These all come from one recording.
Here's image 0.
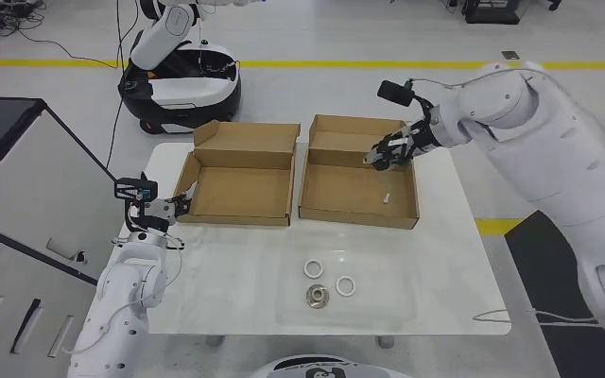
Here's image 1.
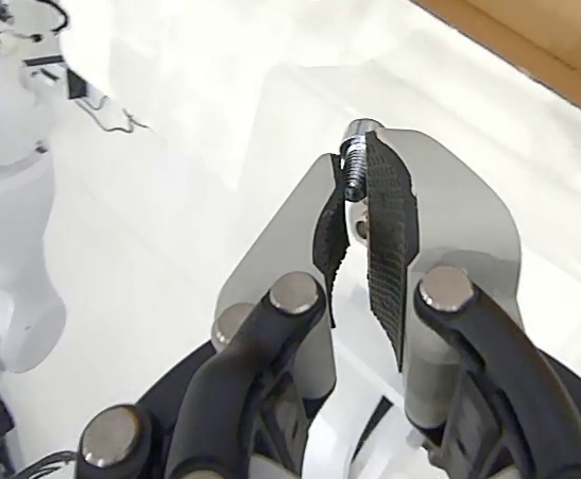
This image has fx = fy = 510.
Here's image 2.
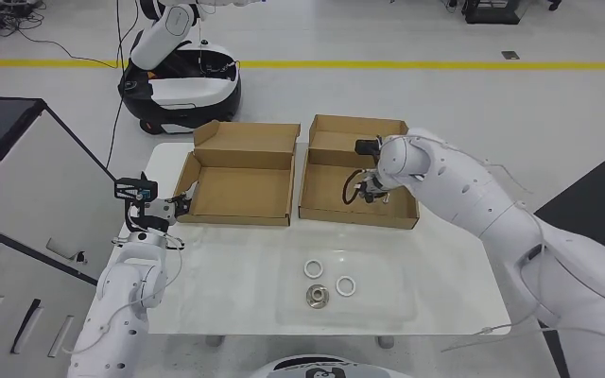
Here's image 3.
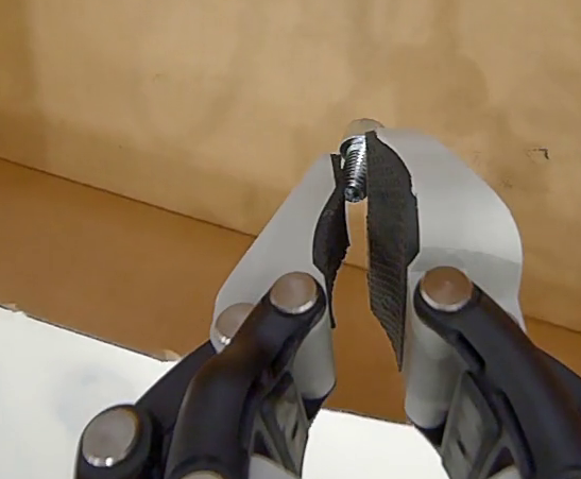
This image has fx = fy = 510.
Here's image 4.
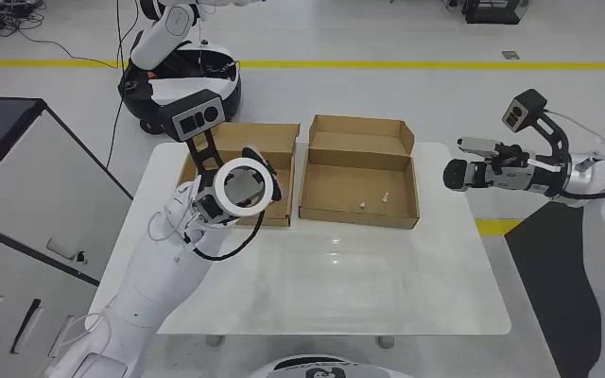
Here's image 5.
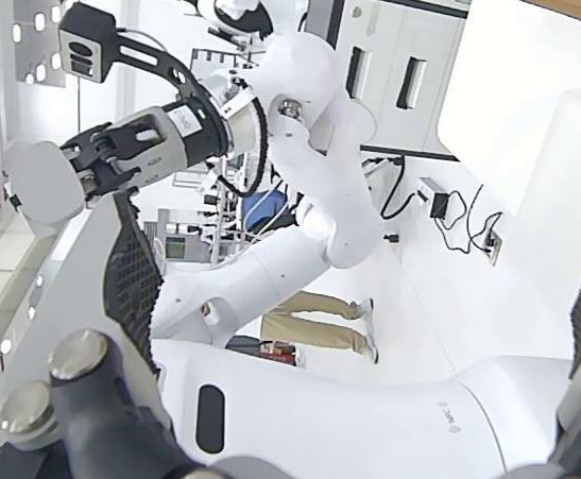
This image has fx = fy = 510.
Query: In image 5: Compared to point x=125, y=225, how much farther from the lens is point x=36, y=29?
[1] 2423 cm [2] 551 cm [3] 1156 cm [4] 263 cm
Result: [2]
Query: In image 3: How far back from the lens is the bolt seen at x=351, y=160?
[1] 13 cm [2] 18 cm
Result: [1]
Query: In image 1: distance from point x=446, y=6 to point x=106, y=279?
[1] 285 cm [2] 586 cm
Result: [1]
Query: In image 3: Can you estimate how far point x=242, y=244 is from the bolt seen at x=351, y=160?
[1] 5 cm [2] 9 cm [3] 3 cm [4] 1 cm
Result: [2]
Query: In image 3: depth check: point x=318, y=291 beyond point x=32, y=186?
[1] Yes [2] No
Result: [2]
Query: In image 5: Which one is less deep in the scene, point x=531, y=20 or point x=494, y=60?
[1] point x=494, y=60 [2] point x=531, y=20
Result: [2]
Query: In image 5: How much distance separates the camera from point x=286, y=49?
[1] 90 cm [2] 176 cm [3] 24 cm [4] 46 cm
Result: [4]
